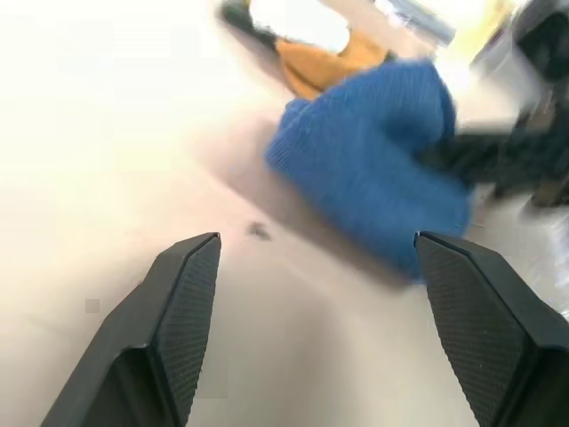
Operator: How far would I have to move to get from point <372, 308> to point <425, 202> in a straight line?
A) 6 centimetres B) 3 centimetres
Robot: A)
Operator: Does point <262, 358> fall at a range of less than 18 centimetres from the camera?
A) Yes B) No
Robot: A)
Operator: what is distance of point <89, 310> to the camera
A) 8 centimetres B) 16 centimetres
Robot: A)
Operator: Say the depth of point <372, 308>.
A) 7 centimetres B) 12 centimetres
Robot: B)
Operator: Estimate, in the real 3D scene, the distance from point <365, 407> to point <262, 358>.
A) 6 centimetres B) 3 centimetres
Robot: B)
Operator: Tell me how far it is between point <89, 310> and point <294, 260>.
A) 4 centimetres B) 7 centimetres C) 17 centimetres D) 11 centimetres
Robot: B)
Operator: Given point <365, 407> and point <294, 260>, return the one farther from the camera.
A) point <294, 260> B) point <365, 407>
Robot: A)
